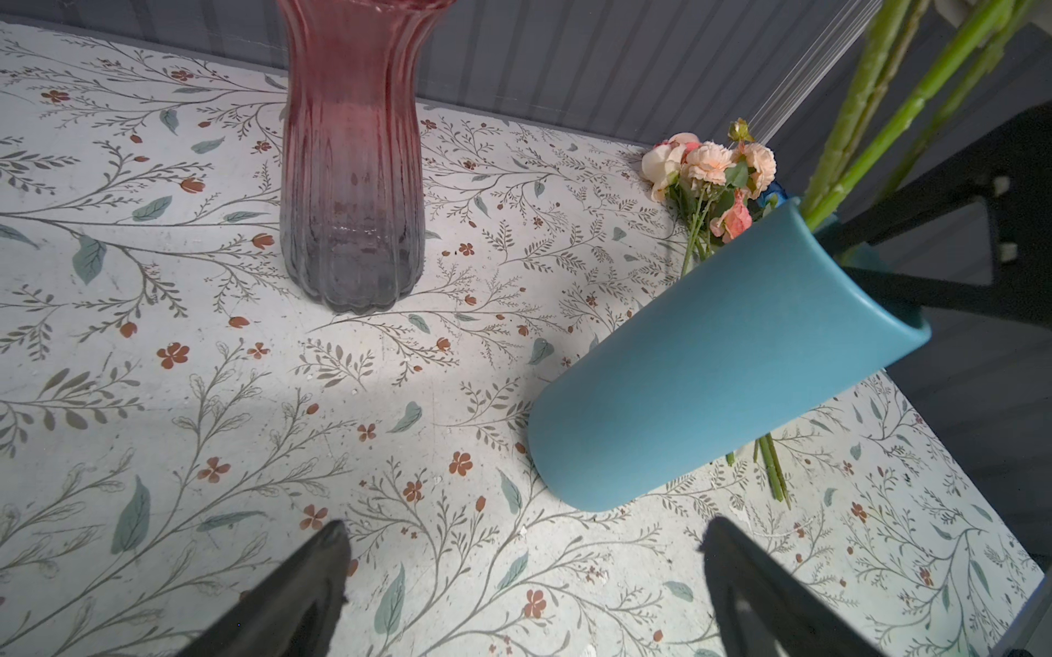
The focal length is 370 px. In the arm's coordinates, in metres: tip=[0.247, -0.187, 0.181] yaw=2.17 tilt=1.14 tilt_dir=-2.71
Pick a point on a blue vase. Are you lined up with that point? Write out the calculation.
Blue vase: pixel (765, 334)
Spot straight below the gripper: (429, 586)
Gap right in the image ≈ 0.093 m
Gap up in the image ≈ 0.069 m
Image right, in the arm's axes = (cos(yaw), sin(yaw)) = (cos(2.17), sin(2.17)) = (-0.564, 0.826)
Image up, in the arm's axes = (-sin(yaw), cos(yaw)) = (-0.826, -0.564)
Move = gap right * image right + gap up * image up = 0.093 * (-0.564, 0.826) + 0.069 * (-0.826, -0.564) = (-0.109, 0.038) m
Goal = tip + move = (0.247, -0.187) + (-0.109, 0.038) = (0.138, -0.149) m
Length of the move = sqrt((-0.109)^2 + 0.038^2) = 0.115 m
Lined up (within 0.02 m)? 0.115 >= 0.02, so no
